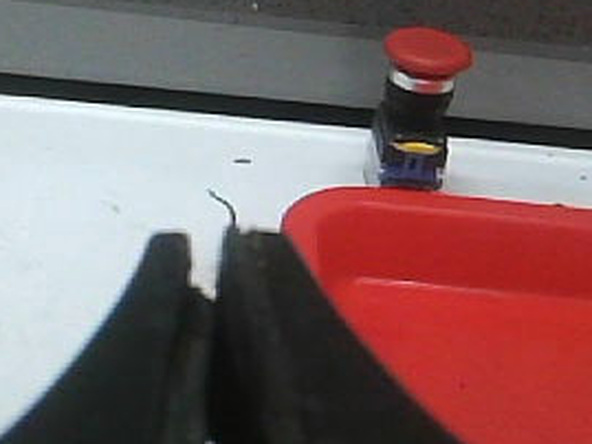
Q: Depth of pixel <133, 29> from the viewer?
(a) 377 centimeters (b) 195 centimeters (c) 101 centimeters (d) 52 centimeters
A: (d)
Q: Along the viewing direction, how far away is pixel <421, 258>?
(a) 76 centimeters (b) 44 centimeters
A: (b)
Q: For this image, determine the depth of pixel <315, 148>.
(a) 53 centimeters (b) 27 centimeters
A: (a)
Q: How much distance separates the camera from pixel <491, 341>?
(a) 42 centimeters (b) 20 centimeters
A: (a)
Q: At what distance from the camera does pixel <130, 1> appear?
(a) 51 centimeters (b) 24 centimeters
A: (a)
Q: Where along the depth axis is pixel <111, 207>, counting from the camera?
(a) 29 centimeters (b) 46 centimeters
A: (b)
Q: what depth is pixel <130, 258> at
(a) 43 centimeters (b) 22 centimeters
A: (a)
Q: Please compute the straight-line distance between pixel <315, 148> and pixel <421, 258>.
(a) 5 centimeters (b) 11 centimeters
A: (b)
